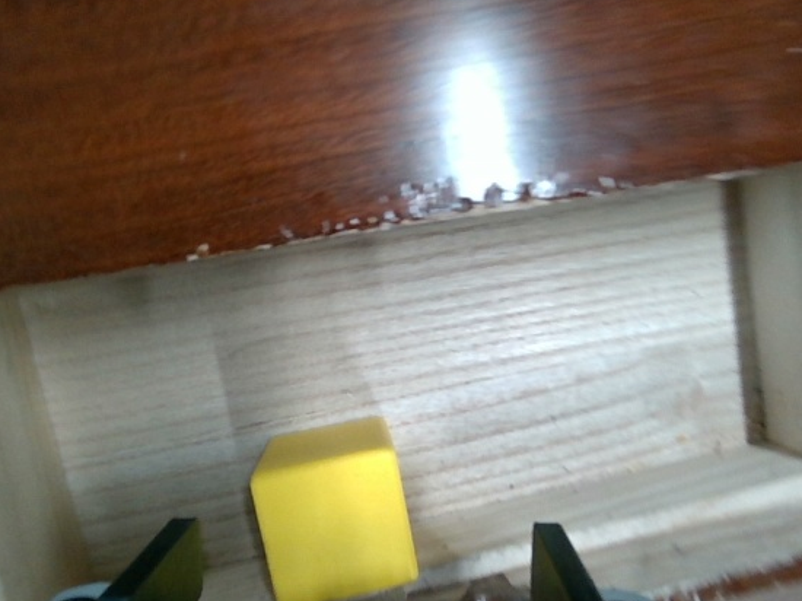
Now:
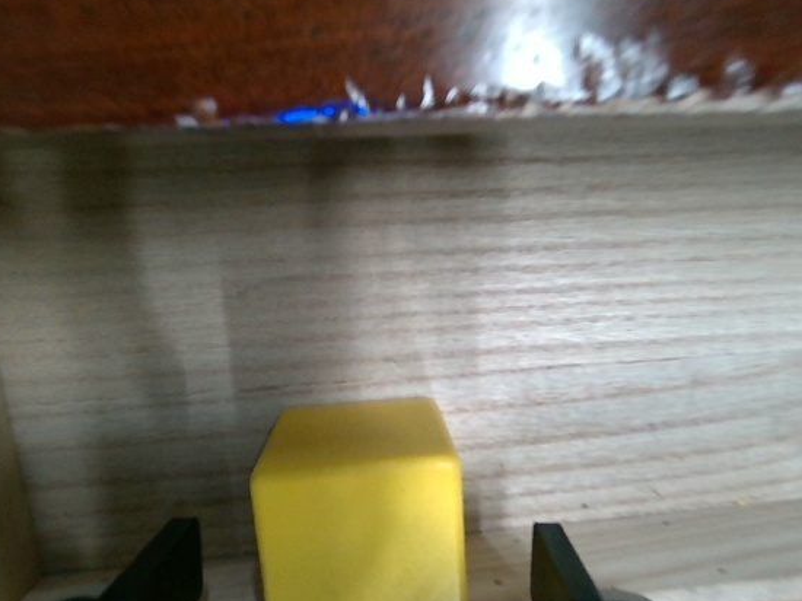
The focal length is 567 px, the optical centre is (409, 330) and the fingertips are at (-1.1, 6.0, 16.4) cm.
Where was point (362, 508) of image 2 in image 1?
[331, 490]
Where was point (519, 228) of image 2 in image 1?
[429, 283]
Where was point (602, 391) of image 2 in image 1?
[510, 395]
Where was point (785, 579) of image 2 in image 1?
[653, 514]
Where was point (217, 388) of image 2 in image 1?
[219, 428]
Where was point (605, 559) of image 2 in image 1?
[527, 521]
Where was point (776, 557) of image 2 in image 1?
[649, 501]
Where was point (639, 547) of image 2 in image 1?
[552, 510]
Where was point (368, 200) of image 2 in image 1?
[316, 277]
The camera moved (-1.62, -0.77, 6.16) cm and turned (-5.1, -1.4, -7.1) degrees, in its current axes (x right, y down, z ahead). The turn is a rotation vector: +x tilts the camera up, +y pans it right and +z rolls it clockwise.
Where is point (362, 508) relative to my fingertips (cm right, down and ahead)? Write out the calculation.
Same point in image 1: (331, 490)
Lens distortion: small
With the camera's turn undone = (331, 490) rotated by (5.1, 1.4, 7.1) degrees = (331, 427)
Shift in y = 427 - 508 = -81 px
Pixels from centre = 427 - 330 = 97 px
Depth = (focal length * move down - pixels from centre * move ahead) / shift = (567 * (-0.77) - 97 * 6.16) / (-81) = (-436.59 - 597.52) / (-81) = -1034.11 / (-81) = 12.8 cm
Right of the camera = (x - centre x) * depth / focal length = (362 - 409) * 12.8 / 567 = -1.1 cm
Down from the camera = (y - centre y) * depth / focal length = (508 - 330) * 12.8 / 567 = 4.0 cm
Offset = (right, down, depth) - fingertips = (-1.1, 4.0, 12.8) - (-1.1, 6.0, 16.4) = (0.0, -2.0, -3.6) cm
Between the fingers? no
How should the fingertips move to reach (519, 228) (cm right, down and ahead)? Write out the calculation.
Same point in image 1: (429, 283)
Lens distortion: small
With the camera's turn undone = (429, 283) rotated by (5.1, 1.4, 7.1) degrees = (452, 235)
Shift in x = 452 - 519 = -67 px
Pixels from centre = 452 - 409 = 43 px
Depth = (focal length * move right - pixels from centre * move ahead) / shift = (567 * (-1.62) - 43 * 6.16) / (-67) = (-918.54 - 264.88) / (-67) = -1183.42 / (-67) = 17.7 cm
Right of the camera = (x - centre x) * depth / focal length = (519 - 409) * 17.7 / 567 = 3.4 cm
Down from the camera = (y - centre y) * depth / focal length = (228 - 330) * 17.7 / 567 = -3.2 cm
Offset = (right, down, depth) - fingertips = (3.4, -3.2, 17.7) - (-1.1, 6.0, 16.4) = (4.5, -9.2, 1.3) cm
Between the fingers? no
